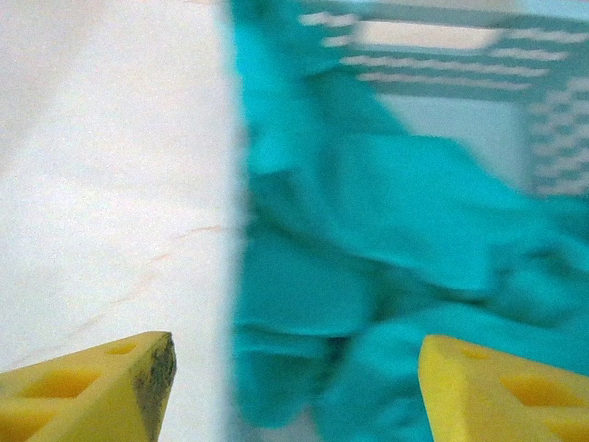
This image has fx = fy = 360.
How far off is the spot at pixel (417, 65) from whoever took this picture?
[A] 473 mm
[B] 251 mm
[B]
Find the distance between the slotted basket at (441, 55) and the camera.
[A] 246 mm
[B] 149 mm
[A]
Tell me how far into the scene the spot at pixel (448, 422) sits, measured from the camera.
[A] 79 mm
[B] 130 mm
[A]
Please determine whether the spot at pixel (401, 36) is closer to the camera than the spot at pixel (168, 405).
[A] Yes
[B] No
[B]
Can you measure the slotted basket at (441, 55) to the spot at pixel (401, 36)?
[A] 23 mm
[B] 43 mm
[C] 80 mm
[B]
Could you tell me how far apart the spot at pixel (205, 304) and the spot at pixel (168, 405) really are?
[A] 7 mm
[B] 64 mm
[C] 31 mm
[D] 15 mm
[B]
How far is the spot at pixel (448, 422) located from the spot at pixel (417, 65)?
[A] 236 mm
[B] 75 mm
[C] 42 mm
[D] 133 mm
[A]
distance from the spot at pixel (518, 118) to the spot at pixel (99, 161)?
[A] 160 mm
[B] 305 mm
[B]
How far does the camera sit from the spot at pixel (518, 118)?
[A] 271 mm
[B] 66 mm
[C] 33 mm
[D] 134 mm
[A]
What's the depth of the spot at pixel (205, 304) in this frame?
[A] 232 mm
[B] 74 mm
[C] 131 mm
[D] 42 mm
[A]
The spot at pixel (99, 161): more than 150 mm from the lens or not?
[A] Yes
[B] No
[A]
